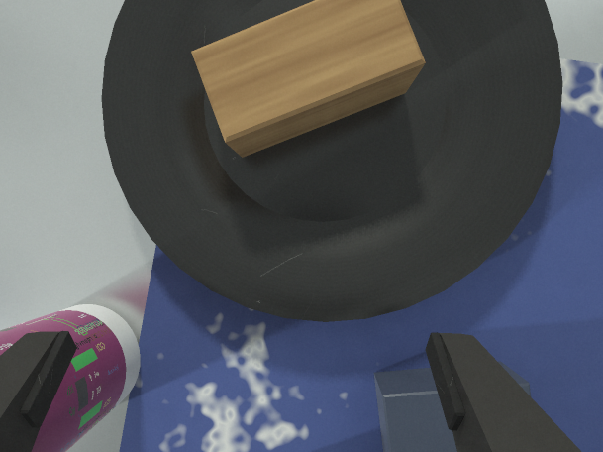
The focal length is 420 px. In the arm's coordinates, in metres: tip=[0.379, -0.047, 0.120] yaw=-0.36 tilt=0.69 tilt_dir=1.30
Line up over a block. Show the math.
Block: pixel (310, 65)
Going straight down, the gripper lands at: (277, 292)
Gap right in the picture ~ 0.013 m
Gap up in the picture ~ 0.087 m
Picture right, in the arm's axes = (cos(yaw), sin(yaw)) = (cos(-0.36), sin(-0.36)) = (0.936, -0.352)
Picture up, in the arm's axes = (-sin(yaw), cos(yaw)) = (0.352, 0.936)
Move = gap right * picture right + gap up * picture up = 0.013 * (0.936, -0.352) + 0.087 * (0.352, 0.936) = (0.043, 0.077) m
New position = tip + move = (0.379, -0.047) + (0.043, 0.077) = (0.422, 0.030) m
Length of the move = sqrt(0.043**2 + 0.077**2) = 0.088 m
Lined up already (within 0.02 m)? 0.088 >= 0.02, so no
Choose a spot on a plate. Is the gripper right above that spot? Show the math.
Plate: pixel (348, 178)
Going straight down, the gripper lands at: (277, 292)
Gap right in the picture ~ 0.030 m
Gap up in the picture ~ 0.050 m
Picture right, in the arm's axes = (cos(yaw), sin(yaw)) = (cos(-0.36), sin(-0.36)) = (0.936, -0.352)
Picture up, in the arm's axes = (-sin(yaw), cos(yaw)) = (0.352, 0.936)
Move = gap right * picture right + gap up * picture up = 0.030 * (0.936, -0.352) + 0.050 * (0.352, 0.936) = (0.046, 0.036) m
New position = tip + move = (0.379, -0.047) + (0.046, 0.036) = (0.425, -0.011) m
Length of the move = sqrt(0.046**2 + 0.036**2) = 0.058 m
Lined up (within 0.02 m)? 0.058 >= 0.02, so no
